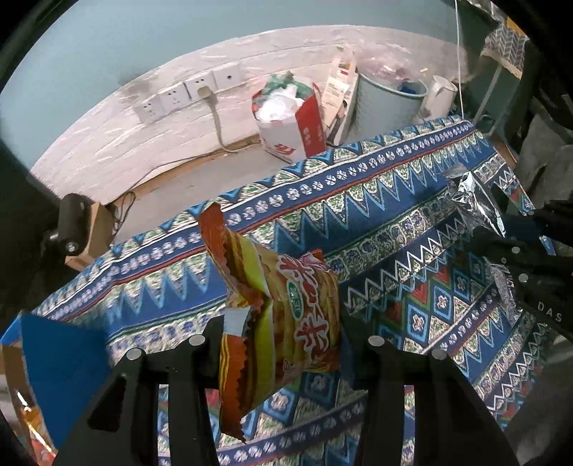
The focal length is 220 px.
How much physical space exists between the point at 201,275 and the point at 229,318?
12.9 cm

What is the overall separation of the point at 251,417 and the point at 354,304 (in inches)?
5.30

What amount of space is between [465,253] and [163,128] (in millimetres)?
795

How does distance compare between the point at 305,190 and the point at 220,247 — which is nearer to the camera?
the point at 220,247

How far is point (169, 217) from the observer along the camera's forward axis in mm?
668

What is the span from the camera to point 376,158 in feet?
0.708

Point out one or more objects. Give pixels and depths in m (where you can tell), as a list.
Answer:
- white kettle (439, 93): 0.562 m
- grey bin (387, 104): 0.505 m
- patterned tablecloth (394, 222): 0.205 m
- blue box (61, 362)

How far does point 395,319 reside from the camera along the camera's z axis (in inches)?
6.85

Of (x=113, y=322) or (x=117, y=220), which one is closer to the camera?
(x=113, y=322)

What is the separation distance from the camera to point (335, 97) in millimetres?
576

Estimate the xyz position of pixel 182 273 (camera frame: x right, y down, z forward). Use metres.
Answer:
(-0.095, 0.029, 0.185)

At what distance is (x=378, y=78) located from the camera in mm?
452

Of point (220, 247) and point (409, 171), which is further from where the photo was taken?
point (409, 171)

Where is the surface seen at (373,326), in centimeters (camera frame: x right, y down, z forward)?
(7.8, 7.5, 17.4)

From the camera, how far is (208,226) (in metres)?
0.069

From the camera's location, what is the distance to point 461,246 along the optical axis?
192 mm

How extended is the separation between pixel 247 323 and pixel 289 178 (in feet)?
0.533

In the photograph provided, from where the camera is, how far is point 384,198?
0.690ft
